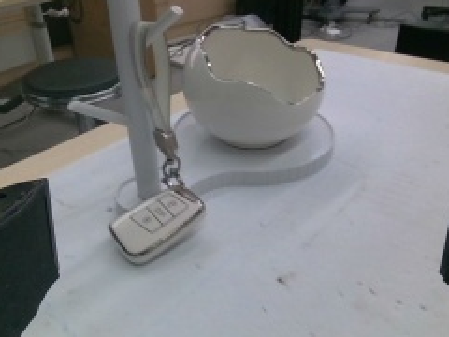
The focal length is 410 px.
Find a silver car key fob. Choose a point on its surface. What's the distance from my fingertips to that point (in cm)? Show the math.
Where the fingertips would meet: pixel (242, 201), depth: about 11.4 cm
Silver car key fob: pixel (156, 225), depth: about 30.4 cm
Ahead = object depth - fingertip depth = 30.4 - 11.4 = 19.0 cm
Right of the fingertips: about -4.8 cm
Down from the fingertips: about 3.1 cm
Distance = sqrt(ahead^2 + right^2 + down^2) = sqrt(19.0^2 + (-4.8)^2 + 3.1^2) = 19.8 cm
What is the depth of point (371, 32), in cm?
339.9
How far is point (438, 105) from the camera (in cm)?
50.1
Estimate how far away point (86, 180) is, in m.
0.385
